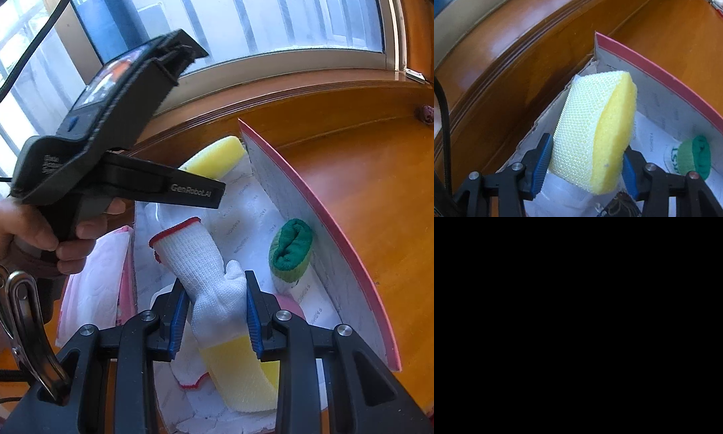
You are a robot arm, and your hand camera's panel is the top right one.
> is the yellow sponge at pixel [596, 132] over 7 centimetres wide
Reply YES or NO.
NO.
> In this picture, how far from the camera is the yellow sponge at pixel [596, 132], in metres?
Around 0.088 metres.
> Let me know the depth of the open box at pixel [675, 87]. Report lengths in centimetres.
Around 10.1 centimetres.
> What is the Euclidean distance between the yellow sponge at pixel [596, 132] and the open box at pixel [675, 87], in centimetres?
Around 7.0 centimetres.
